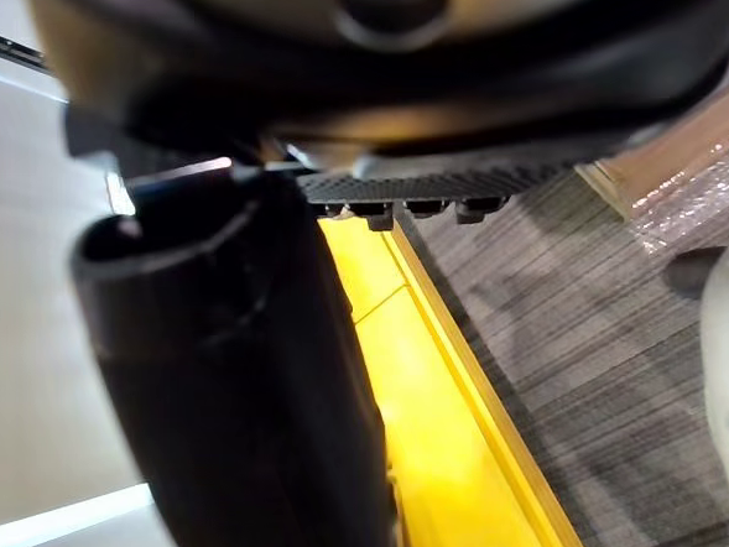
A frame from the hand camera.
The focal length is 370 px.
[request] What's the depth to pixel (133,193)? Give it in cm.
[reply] roughly 4.3 cm
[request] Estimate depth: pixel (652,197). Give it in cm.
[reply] roughly 52.0 cm
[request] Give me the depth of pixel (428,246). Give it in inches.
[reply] roughly 29.0 in
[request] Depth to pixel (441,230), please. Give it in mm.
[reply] roughly 722 mm
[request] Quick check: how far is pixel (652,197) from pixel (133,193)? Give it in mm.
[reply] roughly 646 mm
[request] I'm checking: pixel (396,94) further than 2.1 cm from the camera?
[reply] yep
